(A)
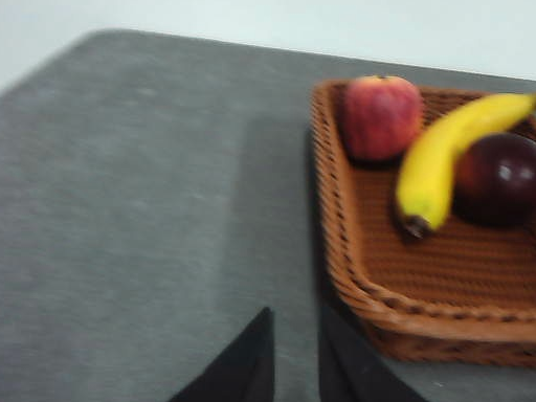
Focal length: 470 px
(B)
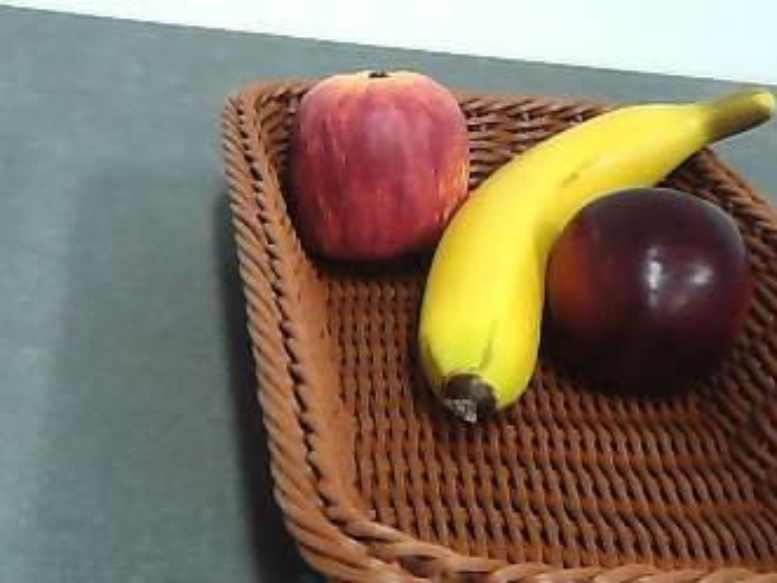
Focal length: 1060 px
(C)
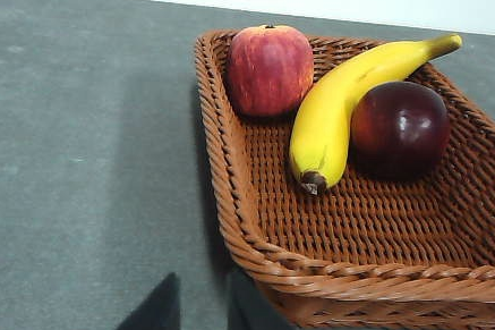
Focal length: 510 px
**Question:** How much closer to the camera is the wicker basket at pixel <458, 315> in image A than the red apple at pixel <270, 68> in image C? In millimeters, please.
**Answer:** 172 millimeters

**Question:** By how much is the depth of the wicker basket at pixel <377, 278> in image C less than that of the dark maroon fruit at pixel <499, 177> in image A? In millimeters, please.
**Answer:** 121 millimeters

